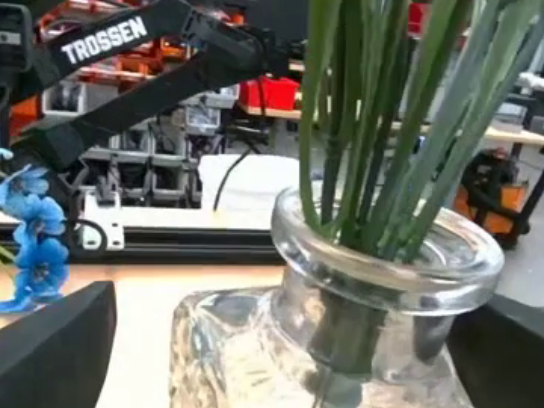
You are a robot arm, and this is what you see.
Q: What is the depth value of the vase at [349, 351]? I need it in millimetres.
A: 96 mm.
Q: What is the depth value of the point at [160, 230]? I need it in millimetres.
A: 647 mm.
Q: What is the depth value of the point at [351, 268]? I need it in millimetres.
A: 90 mm.
